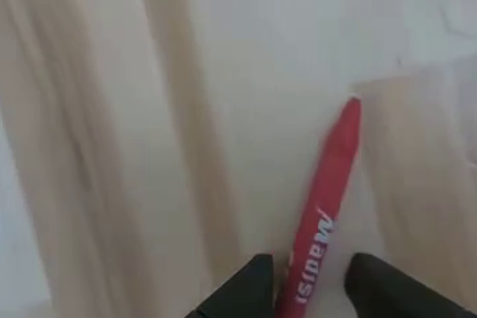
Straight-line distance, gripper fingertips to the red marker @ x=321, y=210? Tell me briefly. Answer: From the end effector fingertips to the red marker @ x=321, y=210 it is 0.023 metres.
